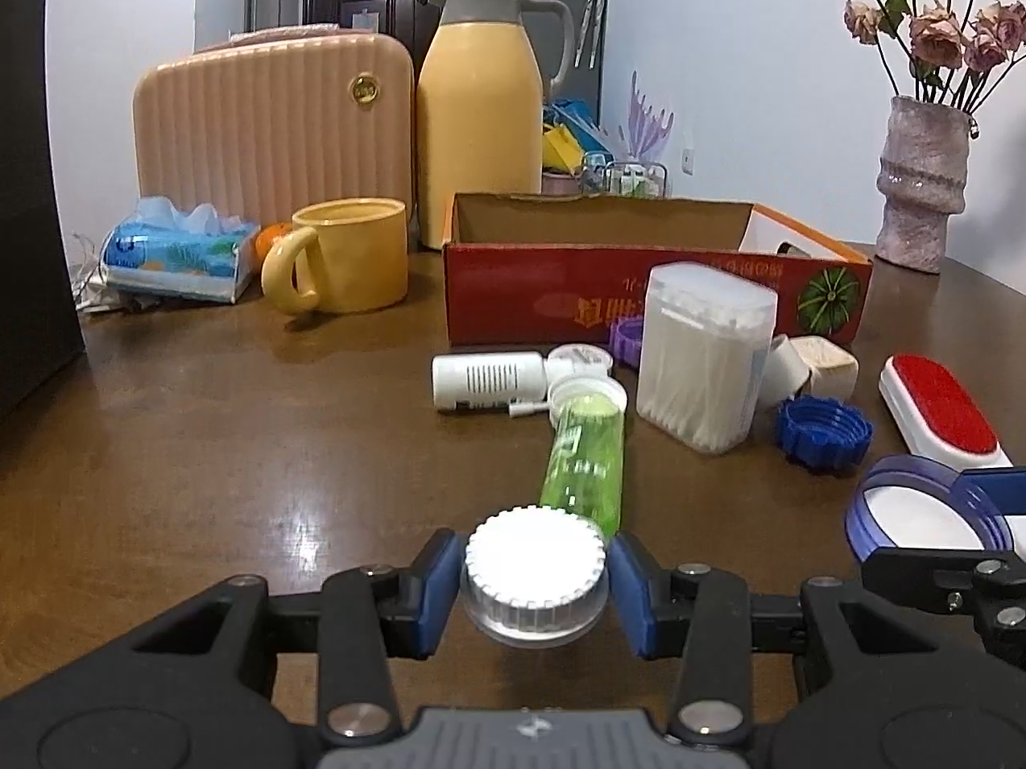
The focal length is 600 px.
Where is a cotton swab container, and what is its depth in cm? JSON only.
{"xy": [707, 322], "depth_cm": 27.0}
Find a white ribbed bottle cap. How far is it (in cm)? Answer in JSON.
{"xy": [537, 562], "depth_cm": 14.4}
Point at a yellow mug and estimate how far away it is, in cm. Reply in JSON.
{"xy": [345, 245], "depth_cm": 42.9}
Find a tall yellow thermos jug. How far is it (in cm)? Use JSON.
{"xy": [479, 82], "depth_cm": 54.4}
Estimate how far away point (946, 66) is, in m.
0.477
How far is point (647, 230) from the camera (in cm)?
60.2
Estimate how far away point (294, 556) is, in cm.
22.3
